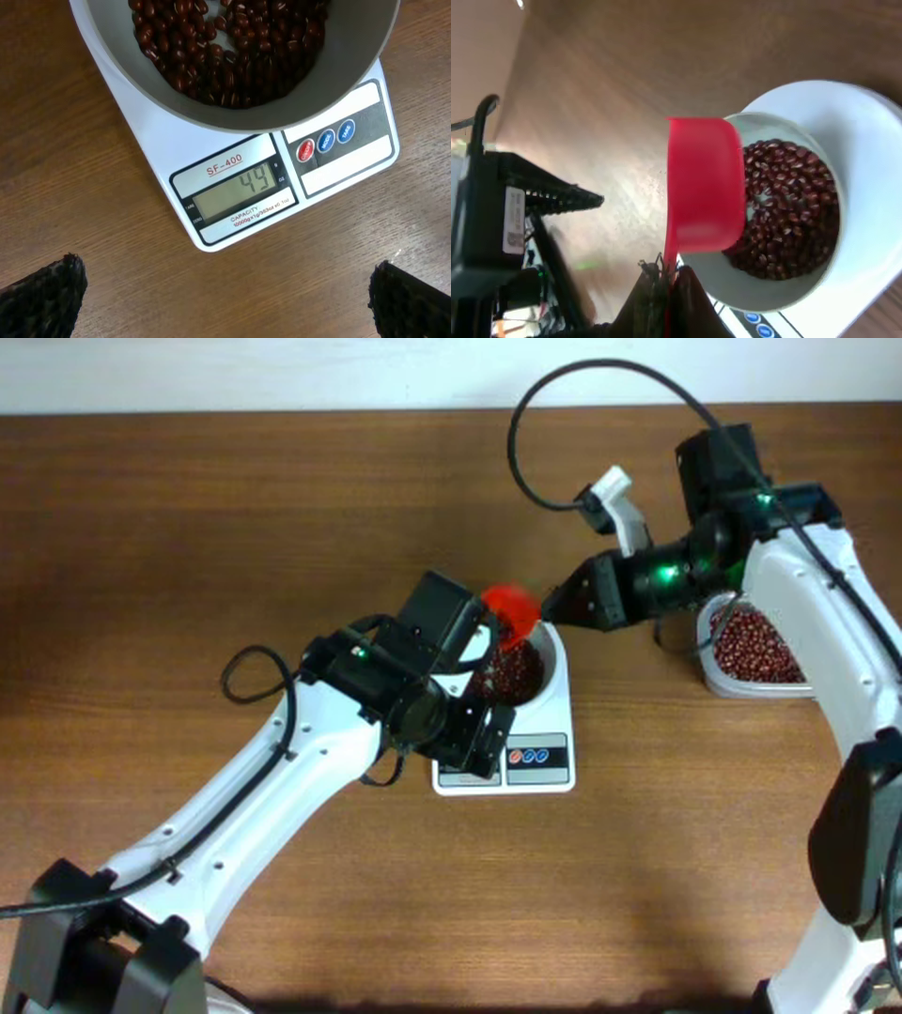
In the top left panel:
How far does the TCP still need to travel forward to reach the level of the white rectangular scale @ (x=345, y=161)?
4.4 inches.
In which lateral direction, left or right, does the white rectangular scale @ (x=345, y=161) sit relative to the gripper?
Right.
